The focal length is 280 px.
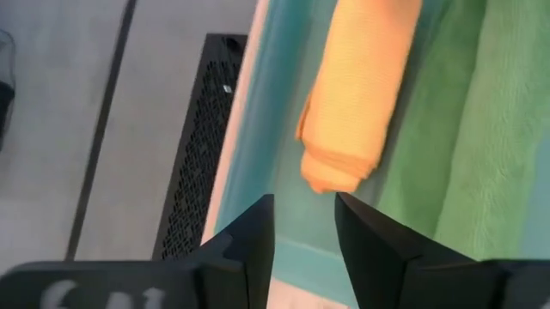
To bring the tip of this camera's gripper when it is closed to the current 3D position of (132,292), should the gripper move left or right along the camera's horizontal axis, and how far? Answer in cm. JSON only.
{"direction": "left", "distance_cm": 2.9}

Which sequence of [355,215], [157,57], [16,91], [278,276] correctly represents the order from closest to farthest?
[355,215]
[278,276]
[157,57]
[16,91]

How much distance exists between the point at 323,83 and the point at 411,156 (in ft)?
0.252

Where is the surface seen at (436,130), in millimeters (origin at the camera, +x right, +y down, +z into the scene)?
(104, -17, 181)

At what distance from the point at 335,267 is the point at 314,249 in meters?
0.021

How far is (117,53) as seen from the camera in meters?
1.452

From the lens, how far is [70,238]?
1434 millimetres

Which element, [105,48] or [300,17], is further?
[105,48]

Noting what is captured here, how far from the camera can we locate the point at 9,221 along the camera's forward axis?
163.7cm

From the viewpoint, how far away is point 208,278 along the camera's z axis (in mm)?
38

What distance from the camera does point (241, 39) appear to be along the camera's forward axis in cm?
60.3

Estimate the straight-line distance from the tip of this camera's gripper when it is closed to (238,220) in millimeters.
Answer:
36

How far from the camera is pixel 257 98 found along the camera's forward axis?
20.5 centimetres

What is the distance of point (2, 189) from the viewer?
1693 mm

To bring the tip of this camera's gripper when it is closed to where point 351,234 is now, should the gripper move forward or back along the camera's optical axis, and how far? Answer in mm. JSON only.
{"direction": "back", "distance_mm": 22}

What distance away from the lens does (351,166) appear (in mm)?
182

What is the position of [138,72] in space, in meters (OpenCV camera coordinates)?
(-0.693, -0.424, 1.380)

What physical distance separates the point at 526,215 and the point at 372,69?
11.4 cm

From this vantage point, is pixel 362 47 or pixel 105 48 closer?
pixel 362 47

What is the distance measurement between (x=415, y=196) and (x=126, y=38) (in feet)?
5.470

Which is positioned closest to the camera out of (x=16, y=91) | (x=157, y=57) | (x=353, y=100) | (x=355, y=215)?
(x=355, y=215)

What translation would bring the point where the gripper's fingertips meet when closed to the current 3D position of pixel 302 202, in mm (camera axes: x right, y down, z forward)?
(10, 18, 116)

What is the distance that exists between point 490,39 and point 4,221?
235.2 centimetres

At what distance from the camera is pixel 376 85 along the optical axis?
18.0cm

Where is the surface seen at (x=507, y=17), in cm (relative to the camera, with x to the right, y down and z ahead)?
(12.3, -7.5, 14.7)

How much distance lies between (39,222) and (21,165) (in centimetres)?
39.4

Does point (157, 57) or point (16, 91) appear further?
point (16, 91)
